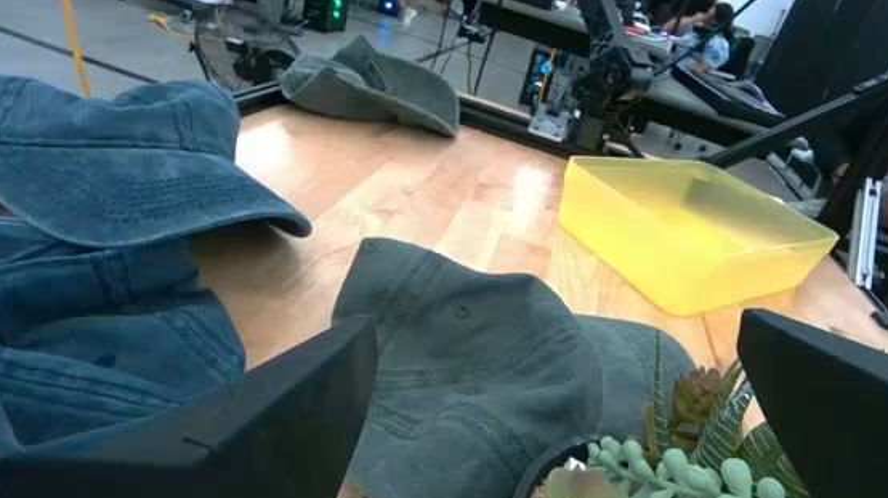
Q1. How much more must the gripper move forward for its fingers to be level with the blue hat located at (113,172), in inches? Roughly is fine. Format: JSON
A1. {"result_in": 6}

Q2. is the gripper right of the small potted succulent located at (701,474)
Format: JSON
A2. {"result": false}

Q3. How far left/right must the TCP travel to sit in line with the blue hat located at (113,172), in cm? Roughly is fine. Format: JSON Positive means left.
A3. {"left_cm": 20}

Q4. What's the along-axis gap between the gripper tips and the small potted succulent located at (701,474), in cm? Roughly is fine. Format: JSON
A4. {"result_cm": 2}

